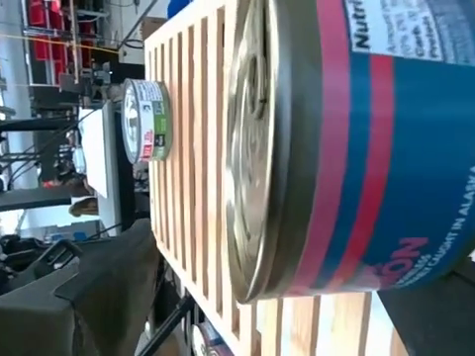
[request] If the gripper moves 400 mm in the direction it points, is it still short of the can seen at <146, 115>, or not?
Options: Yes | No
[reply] No
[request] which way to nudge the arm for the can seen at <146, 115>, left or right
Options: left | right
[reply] left
